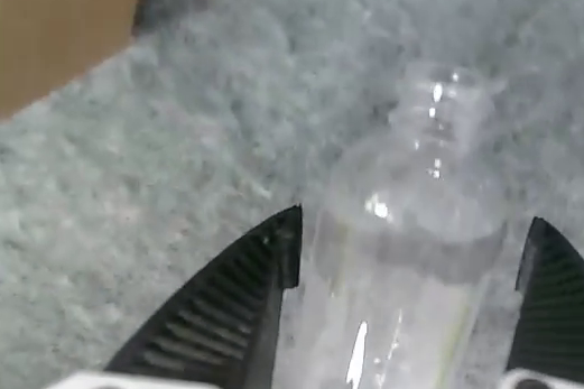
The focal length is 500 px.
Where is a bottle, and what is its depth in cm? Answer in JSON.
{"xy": [410, 231], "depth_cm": 13.0}
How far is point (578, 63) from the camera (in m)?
0.123
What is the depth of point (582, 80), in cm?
12.5
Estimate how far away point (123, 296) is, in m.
0.157
